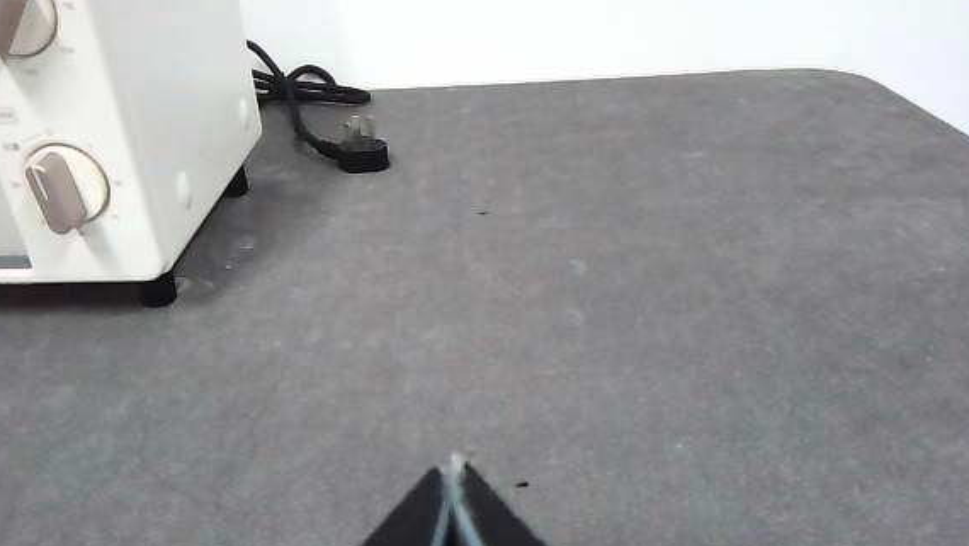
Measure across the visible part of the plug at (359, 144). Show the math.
True span ≈ 3.9 cm
Endpoints: (335, 144), (386, 144)
Span in the image = 386 − 335 = 51 px
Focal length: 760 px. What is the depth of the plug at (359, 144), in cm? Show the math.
Depth = focal length × true span / span in the image = 760 × 3.9 / 51 = 58.1 cm
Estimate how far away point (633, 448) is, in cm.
30.9
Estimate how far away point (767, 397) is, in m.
0.33
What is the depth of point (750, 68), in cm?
73.3
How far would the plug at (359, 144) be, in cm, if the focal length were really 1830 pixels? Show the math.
Depth = focal length × true span / span in the image = 1830 × 3.9 / 51 = 139.9 cm
